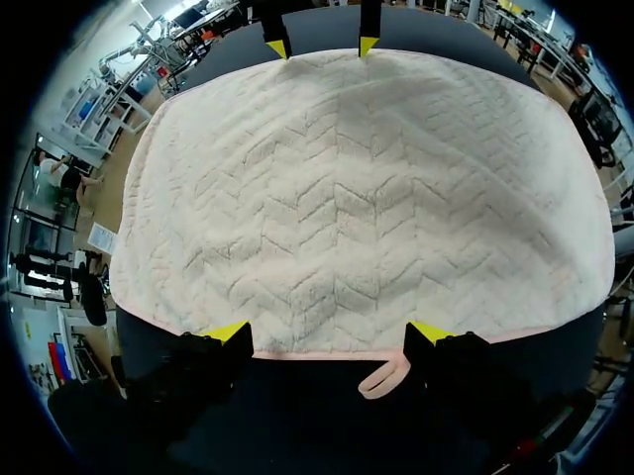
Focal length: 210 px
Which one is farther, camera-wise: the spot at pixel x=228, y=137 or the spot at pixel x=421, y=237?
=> The spot at pixel x=228, y=137.
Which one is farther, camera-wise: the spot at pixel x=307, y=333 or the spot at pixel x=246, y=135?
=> The spot at pixel x=246, y=135.
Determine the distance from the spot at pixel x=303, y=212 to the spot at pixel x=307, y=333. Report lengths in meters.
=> 0.080 meters.
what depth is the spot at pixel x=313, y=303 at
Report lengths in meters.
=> 0.128 meters.
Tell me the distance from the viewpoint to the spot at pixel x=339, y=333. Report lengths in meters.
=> 0.123 meters.
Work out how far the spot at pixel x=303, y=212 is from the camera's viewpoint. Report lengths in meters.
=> 0.140 meters.
